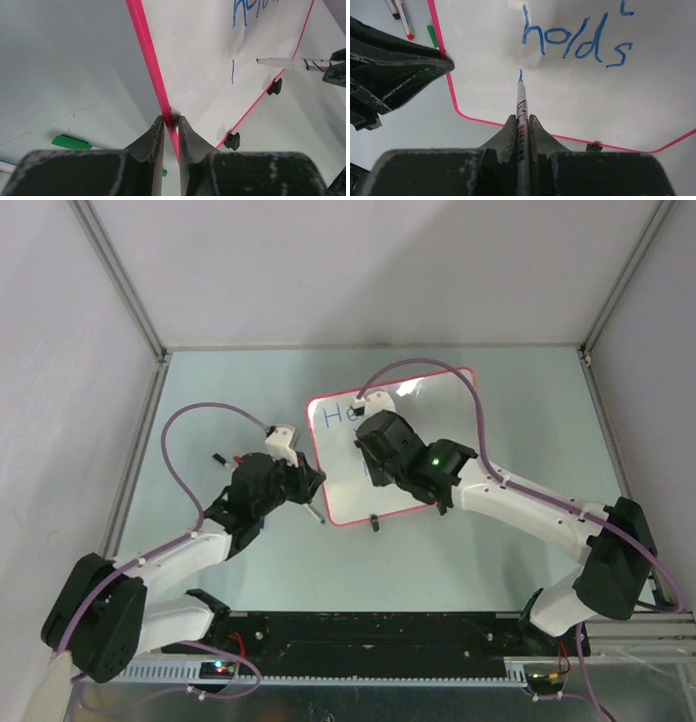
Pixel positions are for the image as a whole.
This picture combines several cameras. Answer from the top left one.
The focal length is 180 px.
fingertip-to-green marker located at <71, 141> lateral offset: Left 0.12 m
